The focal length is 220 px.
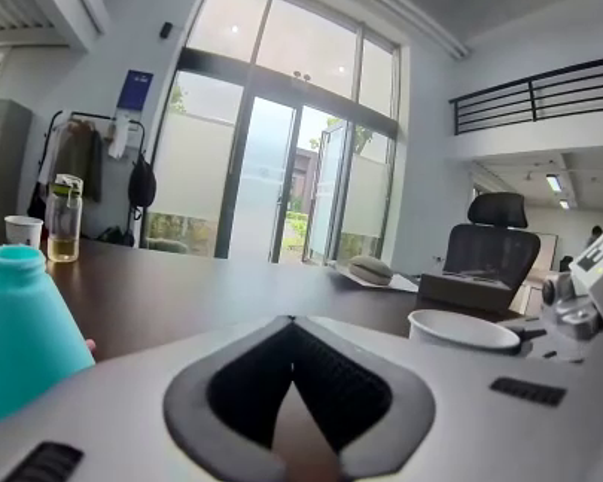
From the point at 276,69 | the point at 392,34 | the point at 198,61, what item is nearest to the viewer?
the point at 198,61

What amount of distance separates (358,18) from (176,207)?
422.3 cm

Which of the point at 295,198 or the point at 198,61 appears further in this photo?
the point at 295,198

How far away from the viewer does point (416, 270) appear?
3690 mm

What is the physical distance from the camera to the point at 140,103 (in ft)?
5.68

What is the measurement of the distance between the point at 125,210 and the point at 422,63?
515.6 cm

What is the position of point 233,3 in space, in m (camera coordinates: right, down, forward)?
(-0.932, -3.299, 2.004)

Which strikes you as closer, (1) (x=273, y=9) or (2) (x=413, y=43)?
(1) (x=273, y=9)

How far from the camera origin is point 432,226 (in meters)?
3.69

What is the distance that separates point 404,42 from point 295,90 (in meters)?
2.60

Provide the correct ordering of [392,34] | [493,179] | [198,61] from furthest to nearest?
1. [493,179]
2. [392,34]
3. [198,61]

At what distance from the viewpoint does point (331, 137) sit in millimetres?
3251

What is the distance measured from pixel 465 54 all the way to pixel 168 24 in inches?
204.97

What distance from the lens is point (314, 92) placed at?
2.70 m

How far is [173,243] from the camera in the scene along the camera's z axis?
2.51 m

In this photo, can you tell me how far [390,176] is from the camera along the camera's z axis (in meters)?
3.47

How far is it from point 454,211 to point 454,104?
6.920ft

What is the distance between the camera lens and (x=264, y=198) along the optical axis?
2794mm

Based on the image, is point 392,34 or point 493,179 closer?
point 392,34

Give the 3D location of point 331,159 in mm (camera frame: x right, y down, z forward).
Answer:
(467, -1228, 3258)

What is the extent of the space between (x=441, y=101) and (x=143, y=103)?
188.42 inches

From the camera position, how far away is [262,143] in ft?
8.67

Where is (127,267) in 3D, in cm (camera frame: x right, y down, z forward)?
(-37.8, 7.0, 41.7)
